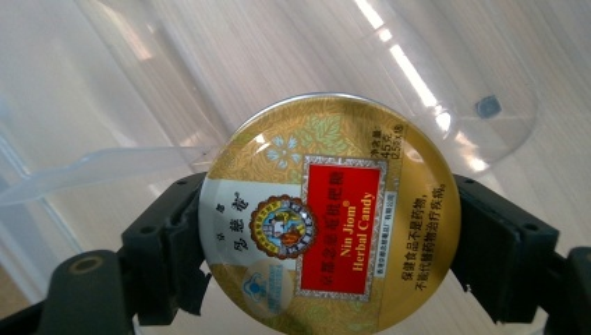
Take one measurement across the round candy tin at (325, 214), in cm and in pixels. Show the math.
True size ≈ 5.9 cm
Endpoints: (200, 214), (459, 214)
Apparent size = 459 - 200 = 259 px
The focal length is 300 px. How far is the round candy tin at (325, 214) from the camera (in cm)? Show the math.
Distance from the camera = focal length · true size / apparent size = 300 · 5.9 / 259 = 6.8 cm
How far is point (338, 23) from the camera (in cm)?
15.5
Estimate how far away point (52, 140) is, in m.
0.17
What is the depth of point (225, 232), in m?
0.07
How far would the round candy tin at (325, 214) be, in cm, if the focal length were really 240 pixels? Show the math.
Distance from the camera = focal length · true size / apparent size = 240 · 5.9 / 259 = 5.5 cm
